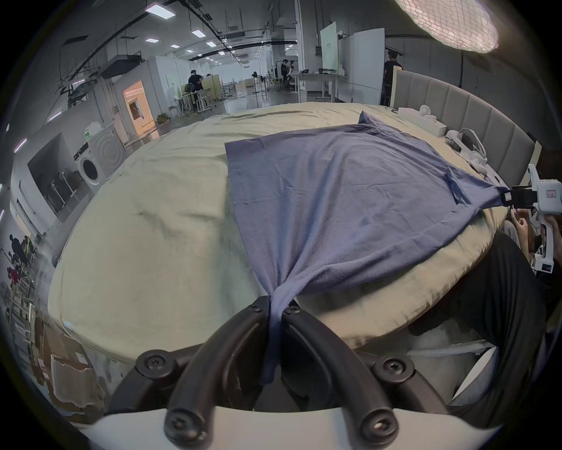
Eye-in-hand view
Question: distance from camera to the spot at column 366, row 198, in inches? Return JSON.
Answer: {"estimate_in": 9.7}

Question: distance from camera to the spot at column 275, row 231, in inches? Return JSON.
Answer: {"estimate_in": 8.3}

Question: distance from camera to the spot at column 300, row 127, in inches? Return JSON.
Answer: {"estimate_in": 19.7}

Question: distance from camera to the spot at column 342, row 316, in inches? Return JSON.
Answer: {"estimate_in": 5.6}

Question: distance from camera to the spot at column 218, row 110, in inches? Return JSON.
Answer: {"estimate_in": 145.3}

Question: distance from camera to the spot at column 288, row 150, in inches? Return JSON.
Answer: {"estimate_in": 14.5}

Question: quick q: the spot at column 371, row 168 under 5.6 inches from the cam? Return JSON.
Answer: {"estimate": false}

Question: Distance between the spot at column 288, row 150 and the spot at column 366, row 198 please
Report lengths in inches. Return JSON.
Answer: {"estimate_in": 8.6}

